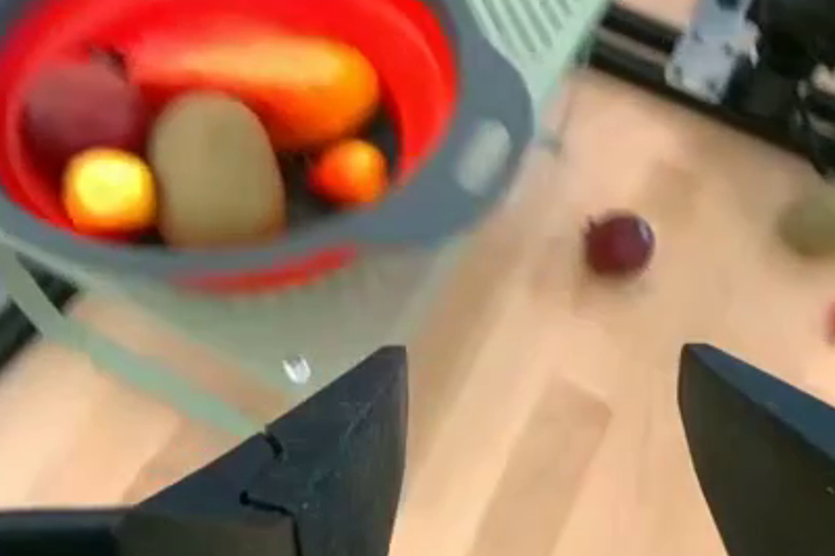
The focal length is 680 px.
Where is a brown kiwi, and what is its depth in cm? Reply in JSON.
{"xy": [213, 171], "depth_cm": 24.7}
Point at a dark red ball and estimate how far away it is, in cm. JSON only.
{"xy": [80, 105], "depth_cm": 23.7}
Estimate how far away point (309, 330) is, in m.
0.279
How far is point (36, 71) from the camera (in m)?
0.266
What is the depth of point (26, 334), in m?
0.412
